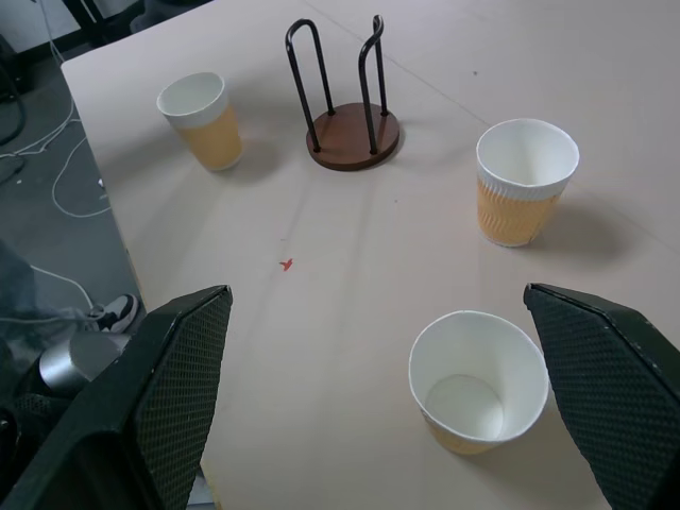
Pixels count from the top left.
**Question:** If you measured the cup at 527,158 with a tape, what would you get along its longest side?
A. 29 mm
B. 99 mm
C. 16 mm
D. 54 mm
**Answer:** B

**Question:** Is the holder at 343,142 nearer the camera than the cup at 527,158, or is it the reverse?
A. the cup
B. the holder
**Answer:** A

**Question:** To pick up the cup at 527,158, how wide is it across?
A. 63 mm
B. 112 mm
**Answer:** A

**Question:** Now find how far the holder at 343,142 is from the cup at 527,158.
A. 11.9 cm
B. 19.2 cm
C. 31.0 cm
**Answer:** B

